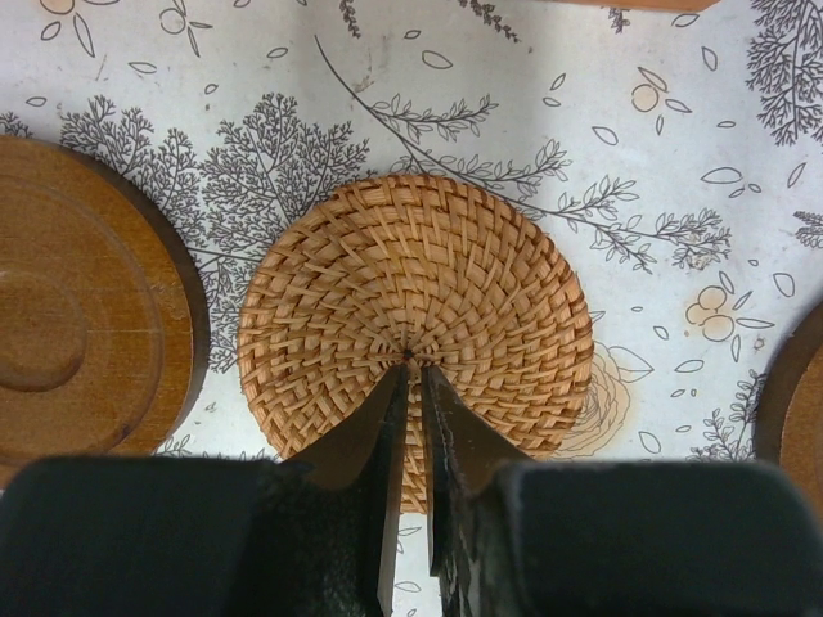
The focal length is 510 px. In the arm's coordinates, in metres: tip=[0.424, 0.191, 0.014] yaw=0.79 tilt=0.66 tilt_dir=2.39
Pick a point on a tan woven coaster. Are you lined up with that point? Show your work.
Tan woven coaster: pixel (425, 266)
Going straight down, the gripper lands at: (414, 368)
Offset right in the image ≈ 0.004 m
Offset up in the image ≈ 0.032 m
Image right, in the arm's axes = (cos(yaw), sin(yaw)) = (cos(0.79), sin(0.79)) = (0.704, 0.710)
Image up, in the arm's axes = (-sin(yaw), cos(yaw)) = (-0.710, 0.704)
Move = offset right · image right + offset up · image up = 0.004 · (0.704, 0.710) + 0.032 · (-0.710, 0.704) = (-0.020, 0.025) m
Target = tip + move = (0.424, 0.191) + (-0.020, 0.025) = (0.404, 0.216) m
Length of the move = √((-0.020)² + 0.025²) = 0.032 m
Lined up (within 0.02 m)? 0.032 ≥ 0.02, so no
